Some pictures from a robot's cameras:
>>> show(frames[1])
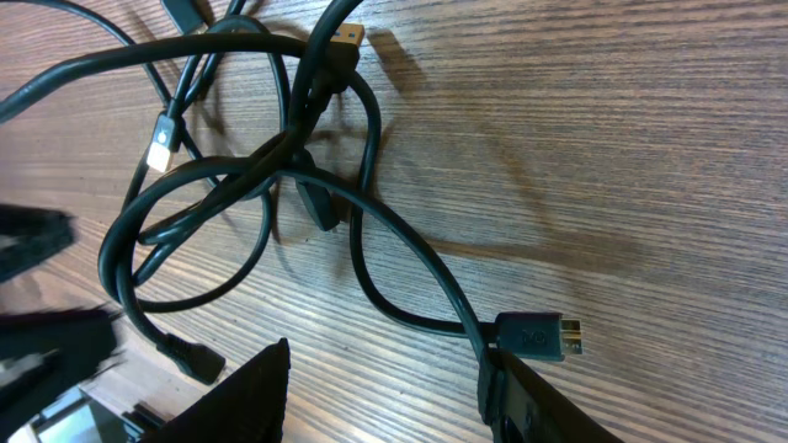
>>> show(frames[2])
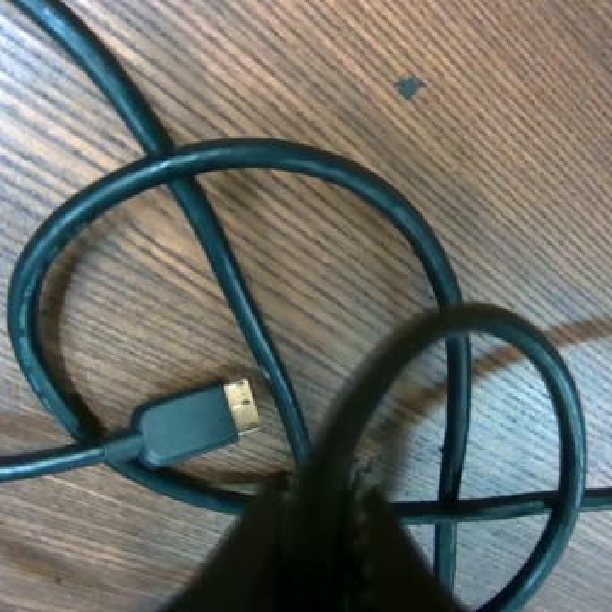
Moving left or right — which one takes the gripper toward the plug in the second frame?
left

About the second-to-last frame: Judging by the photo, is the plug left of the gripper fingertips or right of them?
right

